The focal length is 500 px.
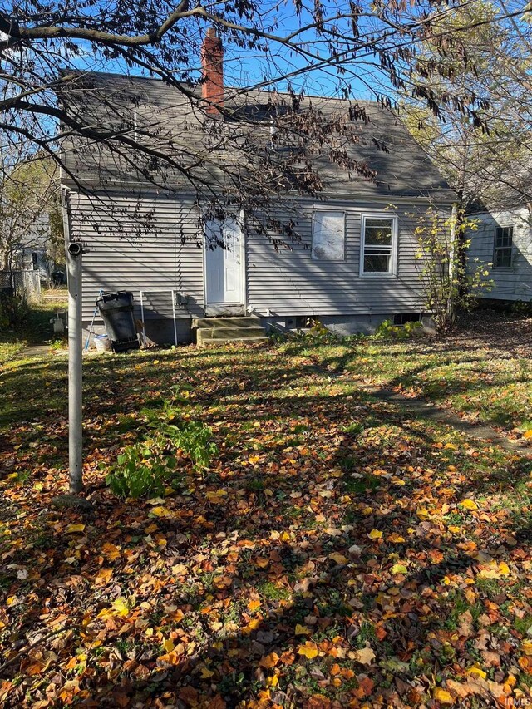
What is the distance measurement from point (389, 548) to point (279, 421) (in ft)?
8.96

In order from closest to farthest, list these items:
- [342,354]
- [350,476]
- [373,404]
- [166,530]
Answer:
1. [166,530]
2. [350,476]
3. [373,404]
4. [342,354]

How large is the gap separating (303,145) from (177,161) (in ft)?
6.96

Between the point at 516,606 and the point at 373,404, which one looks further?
the point at 373,404

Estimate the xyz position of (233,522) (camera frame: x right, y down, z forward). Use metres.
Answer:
(-0.25, 1.30, 3.88)

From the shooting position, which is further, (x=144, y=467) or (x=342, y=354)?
(x=342, y=354)

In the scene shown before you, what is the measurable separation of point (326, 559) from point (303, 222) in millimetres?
10259

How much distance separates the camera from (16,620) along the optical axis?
9.41 feet

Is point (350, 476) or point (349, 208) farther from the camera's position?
point (349, 208)

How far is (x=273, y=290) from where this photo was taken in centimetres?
1258

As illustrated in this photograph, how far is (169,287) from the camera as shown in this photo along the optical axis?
11.8m

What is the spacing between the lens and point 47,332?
46.5ft

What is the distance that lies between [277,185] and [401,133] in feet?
33.9

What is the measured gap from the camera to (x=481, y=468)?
185 inches

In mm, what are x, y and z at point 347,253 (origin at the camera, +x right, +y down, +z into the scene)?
(2100, -2606, 13016)

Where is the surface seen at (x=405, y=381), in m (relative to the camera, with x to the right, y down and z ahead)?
(2.20, 0.42, 7.95)

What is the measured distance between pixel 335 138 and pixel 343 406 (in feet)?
11.9

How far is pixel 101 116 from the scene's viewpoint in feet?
19.3

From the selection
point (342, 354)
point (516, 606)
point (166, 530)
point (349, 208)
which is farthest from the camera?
point (349, 208)

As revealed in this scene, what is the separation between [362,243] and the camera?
13.1m

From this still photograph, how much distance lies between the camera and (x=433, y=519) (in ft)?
12.7

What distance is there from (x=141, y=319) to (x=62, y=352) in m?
1.85

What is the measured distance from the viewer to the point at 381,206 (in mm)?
13086
